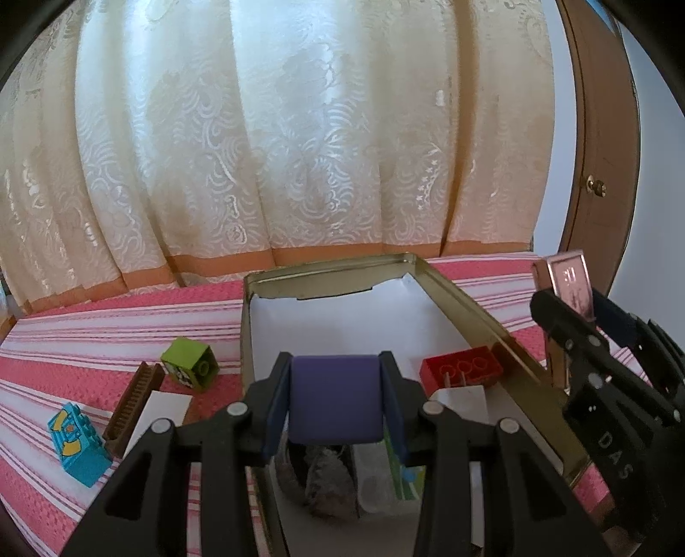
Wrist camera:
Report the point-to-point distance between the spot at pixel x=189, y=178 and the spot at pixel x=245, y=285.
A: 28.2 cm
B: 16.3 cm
B
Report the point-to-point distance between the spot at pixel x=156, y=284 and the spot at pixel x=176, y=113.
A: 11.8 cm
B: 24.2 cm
B
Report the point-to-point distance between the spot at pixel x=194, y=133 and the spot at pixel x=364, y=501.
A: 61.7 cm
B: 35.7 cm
B
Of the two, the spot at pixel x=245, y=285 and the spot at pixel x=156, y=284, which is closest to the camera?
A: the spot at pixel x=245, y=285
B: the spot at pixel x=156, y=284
A
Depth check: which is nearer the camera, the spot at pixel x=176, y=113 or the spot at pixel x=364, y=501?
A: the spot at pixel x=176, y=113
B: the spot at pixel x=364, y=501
B
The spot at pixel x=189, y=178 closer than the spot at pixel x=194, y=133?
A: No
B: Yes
A
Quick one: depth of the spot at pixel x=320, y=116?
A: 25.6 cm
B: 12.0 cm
A
